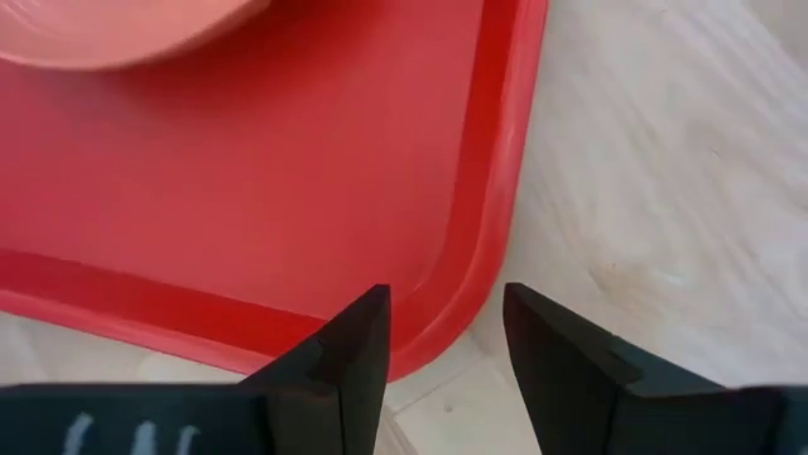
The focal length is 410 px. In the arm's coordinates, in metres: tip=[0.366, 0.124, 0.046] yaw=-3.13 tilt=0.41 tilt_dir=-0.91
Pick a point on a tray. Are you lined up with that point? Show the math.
Tray: at (275, 171)
Where the gripper would land: (458, 282)
Error right in the picture ≈ -0.078 m
Error up in the picture ≈ 0.041 m
Picture right, in the arm's axes = (cos(yaw), sin(yaw)) = (cos(-3.13), sin(-3.13)) = (-1.000, -0.012)
Picture up, in the arm's axes = (-sin(yaw), cos(yaw)) = (0.012, -1.000)
Move = error right * picture right + error up * picture up = -0.078 * (-1.000, -0.012) + 0.041 * (0.012, -1.000) = (0.078, -0.040) m
Target = tip + move = (0.366, 0.124) + (0.078, -0.040) = (0.444, 0.084) m
Distance to move = sqrt(0.078^2 + (-0.040)^2) = 0.088 m
Lined up (within 0.02 m)? 0.088 >= 0.02, so no
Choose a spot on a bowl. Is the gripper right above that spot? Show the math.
Bowl: at (59, 33)
Where the gripper would land: (458, 282)
Error right in the picture ≈ -0.181 m
Error up in the picture ≈ 0.104 m
Picture right, in the arm's axes = (cos(yaw), sin(yaw)) = (cos(-3.13), sin(-3.13)) = (-1.000, -0.012)
Picture up, in the arm's axes = (-sin(yaw), cos(yaw)) = (0.012, -1.000)
Move = error right * picture right + error up * picture up = -0.181 * (-1.000, -0.012) + 0.104 * (0.012, -1.000) = (0.182, -0.102) m
Target = tip + move = (0.366, 0.124) + (0.182, -0.102) = (0.548, 0.022) m
Distance to move = sqrt(0.182^2 + (-0.102)^2) = 0.209 m
Lined up (within 0.02 m)? 0.209 >= 0.02, so no
